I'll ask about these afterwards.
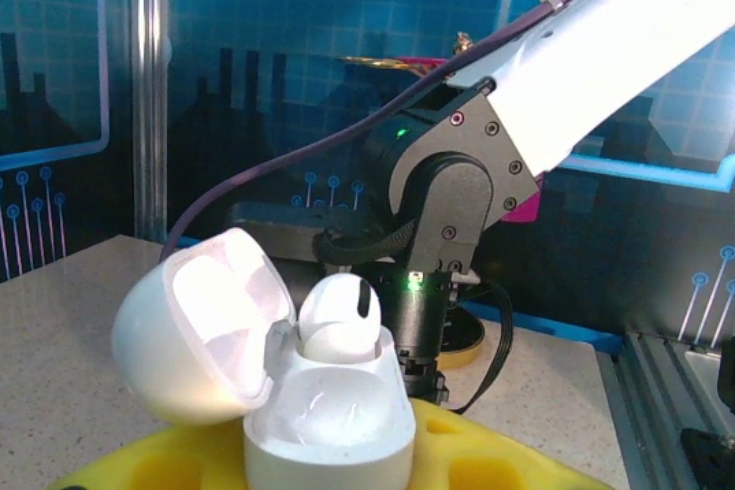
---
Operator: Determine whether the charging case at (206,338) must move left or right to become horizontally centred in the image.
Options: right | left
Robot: right
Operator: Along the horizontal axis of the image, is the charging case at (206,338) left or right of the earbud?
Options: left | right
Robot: left
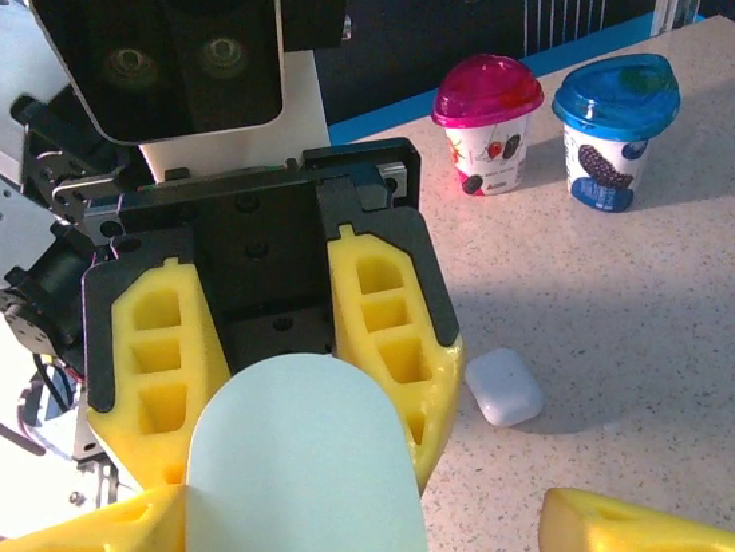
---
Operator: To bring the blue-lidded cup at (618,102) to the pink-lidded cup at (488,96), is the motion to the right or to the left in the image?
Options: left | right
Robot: left
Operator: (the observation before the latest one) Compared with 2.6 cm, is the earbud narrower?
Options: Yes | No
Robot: Yes
